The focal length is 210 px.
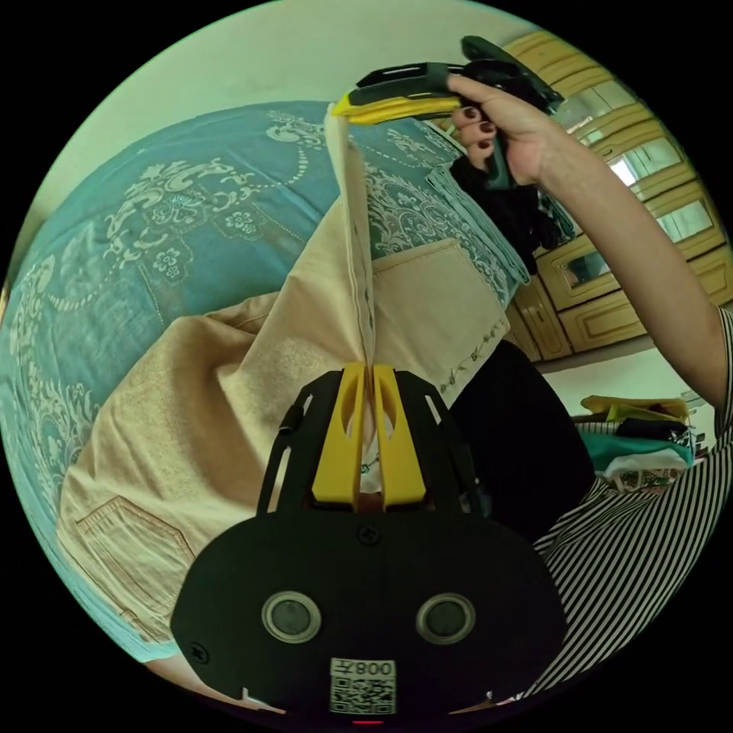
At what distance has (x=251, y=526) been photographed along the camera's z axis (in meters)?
0.05

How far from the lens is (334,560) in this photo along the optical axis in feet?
0.14

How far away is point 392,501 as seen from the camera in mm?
62

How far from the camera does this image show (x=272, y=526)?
4.7cm

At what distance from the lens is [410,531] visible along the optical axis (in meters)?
0.05

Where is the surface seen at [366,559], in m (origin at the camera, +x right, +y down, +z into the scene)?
(-0.001, 0.046, 0.042)

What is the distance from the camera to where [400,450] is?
0.249 feet

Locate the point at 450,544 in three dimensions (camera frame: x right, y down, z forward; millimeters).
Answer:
(21, 45, 44)

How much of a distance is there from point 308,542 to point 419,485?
39 millimetres

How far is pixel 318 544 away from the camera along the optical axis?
4.4cm

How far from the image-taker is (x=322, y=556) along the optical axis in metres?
0.04

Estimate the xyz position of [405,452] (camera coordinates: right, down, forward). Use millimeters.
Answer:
(13, 28, 75)

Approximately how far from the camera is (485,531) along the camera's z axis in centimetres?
4.5
